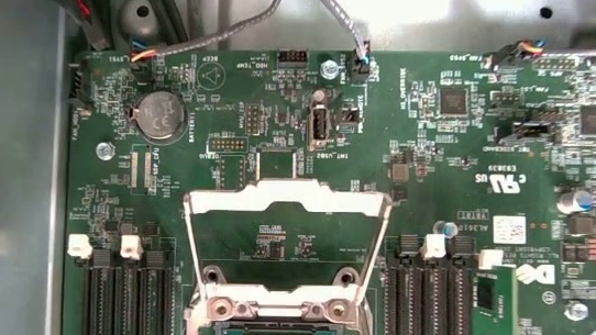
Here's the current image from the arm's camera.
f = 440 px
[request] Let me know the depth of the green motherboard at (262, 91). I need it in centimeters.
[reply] 18.5 cm
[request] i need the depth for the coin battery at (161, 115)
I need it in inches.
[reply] 7.0 in
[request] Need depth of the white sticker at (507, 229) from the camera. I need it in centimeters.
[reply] 17.8 cm
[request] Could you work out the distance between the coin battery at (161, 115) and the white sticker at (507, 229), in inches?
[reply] 5.9 in
